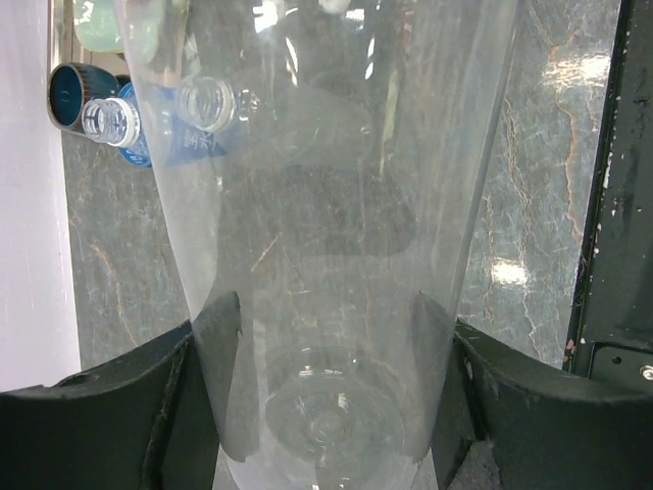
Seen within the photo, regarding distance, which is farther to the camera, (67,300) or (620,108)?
(67,300)

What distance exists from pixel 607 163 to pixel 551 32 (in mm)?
110

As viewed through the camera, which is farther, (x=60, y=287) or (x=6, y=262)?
(x=60, y=287)

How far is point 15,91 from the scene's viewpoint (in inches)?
22.84

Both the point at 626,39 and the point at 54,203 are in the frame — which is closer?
the point at 626,39

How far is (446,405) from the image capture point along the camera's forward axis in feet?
0.329

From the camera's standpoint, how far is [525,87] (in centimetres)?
31.9

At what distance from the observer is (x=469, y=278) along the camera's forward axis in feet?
1.189

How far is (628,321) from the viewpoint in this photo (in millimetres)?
310

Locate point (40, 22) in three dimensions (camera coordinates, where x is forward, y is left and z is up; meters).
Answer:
(0.597, 0.440, 0.338)

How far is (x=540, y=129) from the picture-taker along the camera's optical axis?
0.319 m

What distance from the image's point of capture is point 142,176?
541 millimetres

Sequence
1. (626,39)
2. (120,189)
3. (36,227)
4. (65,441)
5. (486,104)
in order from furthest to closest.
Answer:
(36,227) > (120,189) > (486,104) > (626,39) > (65,441)

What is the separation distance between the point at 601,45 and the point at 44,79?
28.46 inches

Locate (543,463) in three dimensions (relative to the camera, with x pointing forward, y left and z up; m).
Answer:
(0.063, -0.033, -0.034)

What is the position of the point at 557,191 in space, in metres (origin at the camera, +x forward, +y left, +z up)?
(0.321, -0.182, 0.045)

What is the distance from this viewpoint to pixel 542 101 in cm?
31.6

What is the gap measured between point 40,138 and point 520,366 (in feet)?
2.460

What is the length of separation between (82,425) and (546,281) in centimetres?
35.3

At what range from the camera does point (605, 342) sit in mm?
319

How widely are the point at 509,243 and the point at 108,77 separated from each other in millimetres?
515

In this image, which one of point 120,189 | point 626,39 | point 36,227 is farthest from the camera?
point 36,227

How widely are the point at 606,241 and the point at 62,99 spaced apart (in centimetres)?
62.5
